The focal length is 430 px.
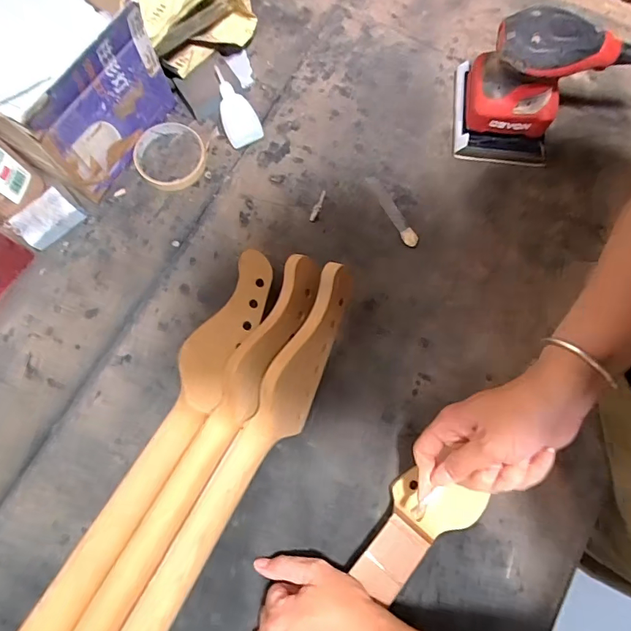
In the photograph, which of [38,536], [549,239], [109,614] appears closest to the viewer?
[109,614]

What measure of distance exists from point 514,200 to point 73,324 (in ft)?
1.74

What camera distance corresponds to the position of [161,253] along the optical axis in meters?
0.50

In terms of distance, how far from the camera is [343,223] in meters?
0.51

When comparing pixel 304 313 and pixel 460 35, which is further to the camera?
pixel 460 35

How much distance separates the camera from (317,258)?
1.651 ft

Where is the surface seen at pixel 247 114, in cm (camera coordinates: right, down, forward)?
(-8.2, -24.3, 52.1)

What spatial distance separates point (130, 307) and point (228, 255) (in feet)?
0.41

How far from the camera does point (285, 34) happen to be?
56.5 cm

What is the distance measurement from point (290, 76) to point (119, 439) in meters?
0.48

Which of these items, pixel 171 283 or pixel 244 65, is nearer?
pixel 171 283

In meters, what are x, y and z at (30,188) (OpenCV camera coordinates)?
(-0.328, -0.146, 0.494)

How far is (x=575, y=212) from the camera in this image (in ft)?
1.67

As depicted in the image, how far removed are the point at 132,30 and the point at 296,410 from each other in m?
0.41

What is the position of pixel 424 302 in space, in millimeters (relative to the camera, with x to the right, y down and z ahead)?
(123, -15, 487)

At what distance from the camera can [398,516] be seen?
0.41 m

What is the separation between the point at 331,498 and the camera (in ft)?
1.42

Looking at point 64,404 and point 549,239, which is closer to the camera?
point 64,404

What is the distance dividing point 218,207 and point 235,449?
0.918ft

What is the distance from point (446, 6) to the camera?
23.24 inches

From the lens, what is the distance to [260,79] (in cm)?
55.0

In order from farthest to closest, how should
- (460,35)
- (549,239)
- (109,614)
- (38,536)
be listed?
1. (460,35)
2. (549,239)
3. (38,536)
4. (109,614)

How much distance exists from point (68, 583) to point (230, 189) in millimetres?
435
